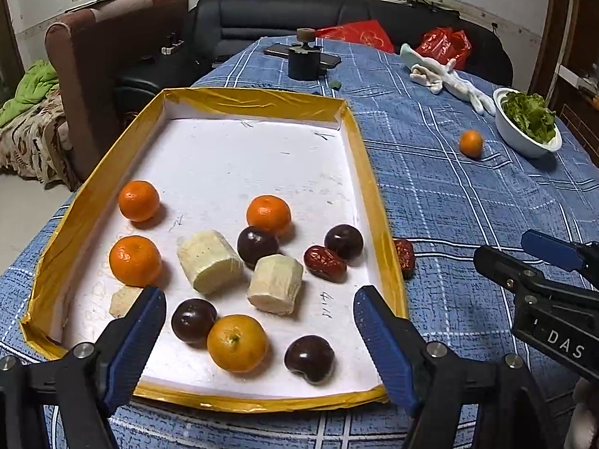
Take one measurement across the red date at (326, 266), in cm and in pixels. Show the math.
Real size: about 3.1 cm
Edges: (305, 252), (342, 277)
Size in pixels = sqrt((342 - 305)^2 + (277 - 252)^2) = 45 px
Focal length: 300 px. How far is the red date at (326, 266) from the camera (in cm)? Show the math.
Depth = focal length * real size / size in pixels = 300 * 3.1 / 45 = 20.7 cm
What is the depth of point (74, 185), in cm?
139.2
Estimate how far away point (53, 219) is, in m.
0.246
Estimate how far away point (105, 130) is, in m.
1.244
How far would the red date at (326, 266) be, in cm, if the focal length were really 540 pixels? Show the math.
Depth = focal length * real size / size in pixels = 540 * 3.1 / 45 = 37.2 cm
